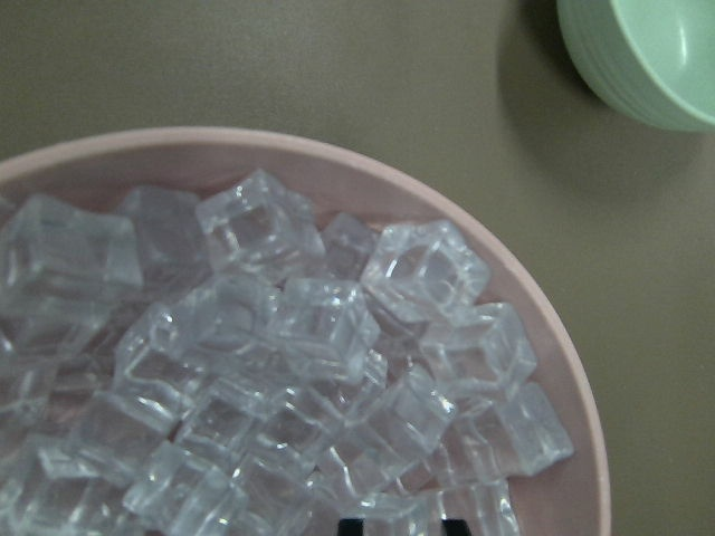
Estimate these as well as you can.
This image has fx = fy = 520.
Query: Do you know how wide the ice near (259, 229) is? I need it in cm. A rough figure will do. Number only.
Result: 3
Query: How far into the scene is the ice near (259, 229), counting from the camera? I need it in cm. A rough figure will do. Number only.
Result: 13
